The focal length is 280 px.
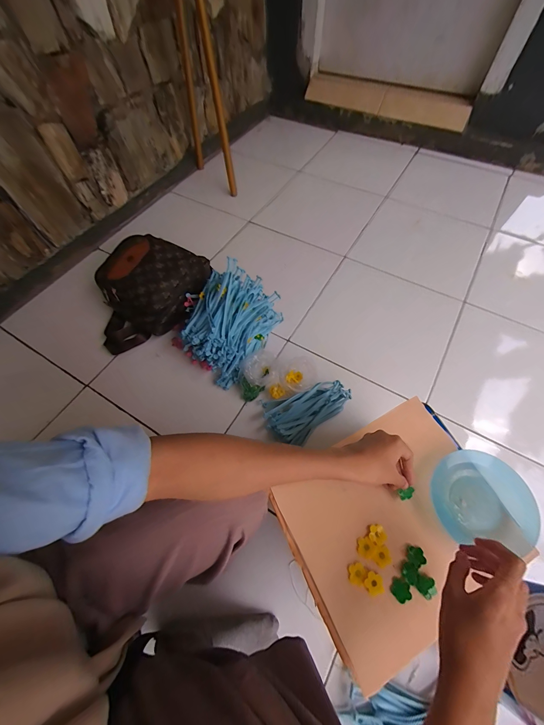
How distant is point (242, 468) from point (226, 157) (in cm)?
120.6

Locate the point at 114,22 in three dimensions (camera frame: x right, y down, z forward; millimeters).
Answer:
(-400, -863, 719)

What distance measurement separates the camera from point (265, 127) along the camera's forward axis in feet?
4.32

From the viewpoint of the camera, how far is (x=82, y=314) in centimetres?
91.9

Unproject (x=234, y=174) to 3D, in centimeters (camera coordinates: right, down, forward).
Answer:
(-14.6, -72.7, 109.8)

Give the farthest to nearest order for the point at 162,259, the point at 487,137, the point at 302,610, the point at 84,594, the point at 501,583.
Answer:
1. the point at 487,137
2. the point at 162,259
3. the point at 302,610
4. the point at 84,594
5. the point at 501,583

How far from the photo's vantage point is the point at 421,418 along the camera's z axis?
0.44m

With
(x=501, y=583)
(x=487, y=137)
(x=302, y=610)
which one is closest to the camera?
(x=501, y=583)

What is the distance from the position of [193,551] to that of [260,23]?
176.2 cm

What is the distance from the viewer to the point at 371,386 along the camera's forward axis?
0.74 m

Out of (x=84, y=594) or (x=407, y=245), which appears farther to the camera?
(x=407, y=245)

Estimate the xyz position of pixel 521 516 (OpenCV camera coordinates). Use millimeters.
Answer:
(321, 198, 364)

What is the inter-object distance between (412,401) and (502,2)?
1.42 m

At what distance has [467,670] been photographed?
23.3 cm

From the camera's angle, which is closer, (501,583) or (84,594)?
(501,583)

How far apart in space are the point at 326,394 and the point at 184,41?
113.3 cm

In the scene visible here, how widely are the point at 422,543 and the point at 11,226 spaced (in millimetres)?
1153

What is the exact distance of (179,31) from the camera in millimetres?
829

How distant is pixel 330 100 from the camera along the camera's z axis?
127.6 centimetres

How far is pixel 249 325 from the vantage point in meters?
0.72

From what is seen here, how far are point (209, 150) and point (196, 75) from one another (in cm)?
21.6

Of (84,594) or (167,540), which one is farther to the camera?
(84,594)

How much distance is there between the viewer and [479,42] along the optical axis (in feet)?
3.29
